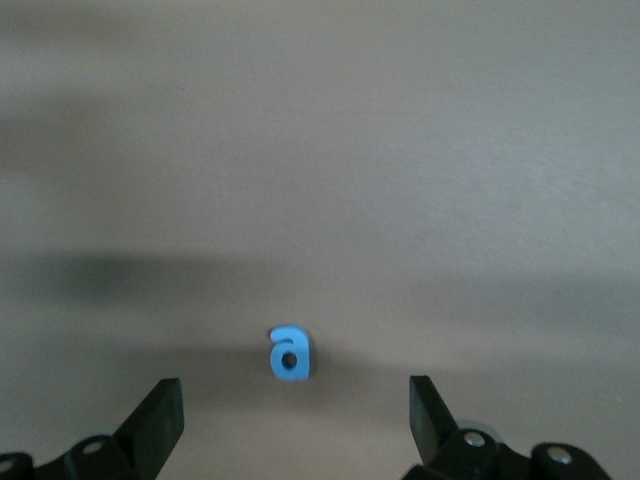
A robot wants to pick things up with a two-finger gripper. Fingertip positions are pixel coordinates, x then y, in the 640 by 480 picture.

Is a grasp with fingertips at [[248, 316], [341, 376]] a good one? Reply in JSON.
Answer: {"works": true}

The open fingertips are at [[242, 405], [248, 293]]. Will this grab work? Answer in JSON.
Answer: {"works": false, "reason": "misses"}

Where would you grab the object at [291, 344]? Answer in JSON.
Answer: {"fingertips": [[256, 350], [326, 351]]}

